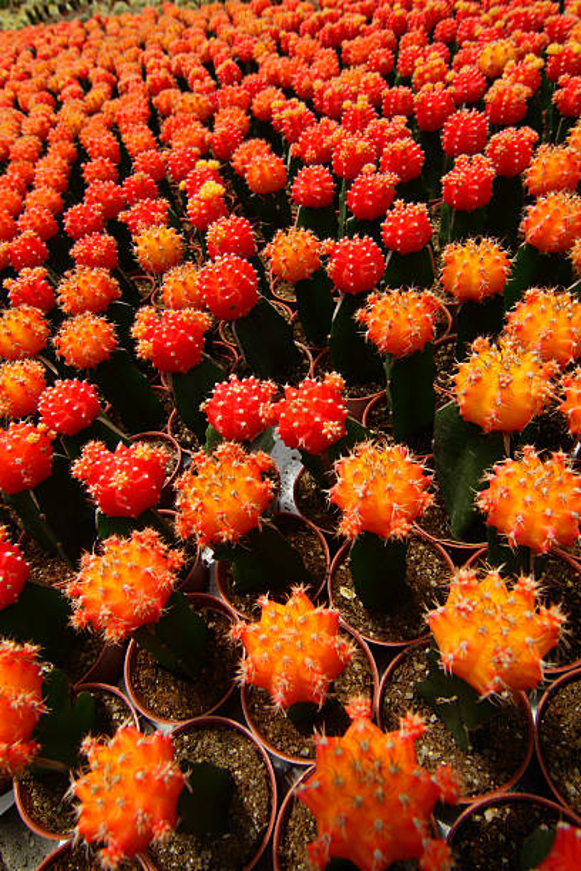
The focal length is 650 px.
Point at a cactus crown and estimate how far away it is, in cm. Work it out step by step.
Position in the image: (128, 793)
Opposite edges: (108, 866), (143, 735)
Size in the image = sqrt((143 - 108)**2 + (866 - 735)**2) = 136 px
Actual size ~ 4.4 cm
Depth = focal length * actual size / size in the image = 650 * 4.4 / 136 = 21.0 cm
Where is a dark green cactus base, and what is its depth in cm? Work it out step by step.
Position in the image: (379, 571)
Opposite edges: (372, 532), (386, 611)
Size in the image = sqrt((386 - 372)**2 + (611 - 532)**2) = 80 px
Actual size ~ 3.7 cm
Depth = focal length * actual size / size in the image = 650 * 3.7 / 80 = 30.1 cm
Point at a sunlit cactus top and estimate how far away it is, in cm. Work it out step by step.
Position in the image: (494, 631)
Opposite edges: (446, 601), (541, 662)
Size in the image = sqrt((541 - 446)**2 + (662 - 601)**2) = 113 px
Actual size ~ 3.9 cm
Depth = focal length * actual size / size in the image = 650 * 3.9 / 113 = 22.4 cm
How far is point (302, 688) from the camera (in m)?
0.237
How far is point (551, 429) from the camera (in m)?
0.382
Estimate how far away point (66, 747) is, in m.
0.290
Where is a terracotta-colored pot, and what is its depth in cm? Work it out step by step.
Position in the image: (517, 700)
Opposite edges: (386, 669), (526, 769)
Size in the image = sqrt((526 - 386)**2 + (769 - 669)**2) = 172 px
Actual size ~ 7.3 cm
Depth = focal length * actual size / size in the image = 650 * 7.3 / 172 = 27.6 cm
